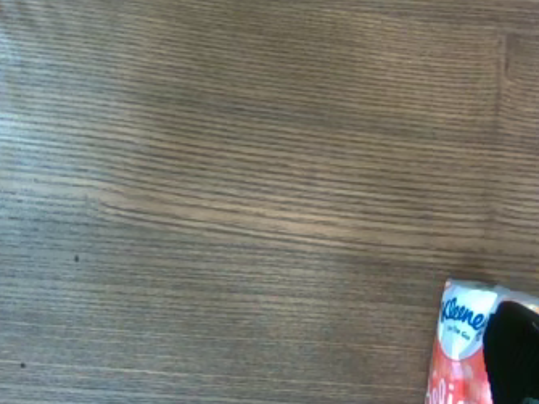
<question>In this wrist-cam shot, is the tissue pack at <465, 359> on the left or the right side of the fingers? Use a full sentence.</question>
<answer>To line up with the tissue pack at <465, 359>, the gripper must shift right.</answer>
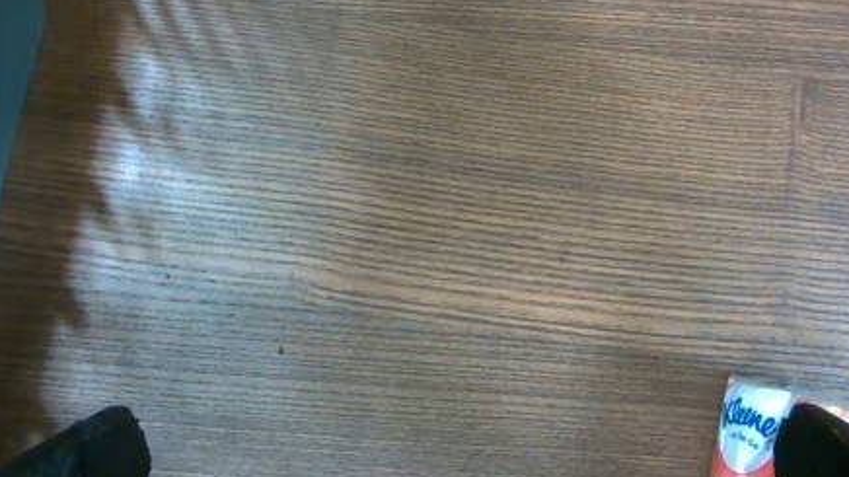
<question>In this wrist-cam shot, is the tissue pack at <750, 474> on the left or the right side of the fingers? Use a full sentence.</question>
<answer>To line up with the tissue pack at <750, 474>, the gripper must shift right.</answer>
